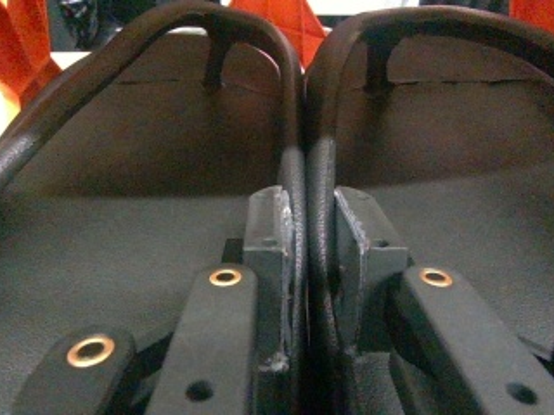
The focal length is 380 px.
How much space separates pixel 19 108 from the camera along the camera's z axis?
0.527 ft

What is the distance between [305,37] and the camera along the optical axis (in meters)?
0.300

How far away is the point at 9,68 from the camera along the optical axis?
0.509 ft

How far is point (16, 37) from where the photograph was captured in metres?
0.160
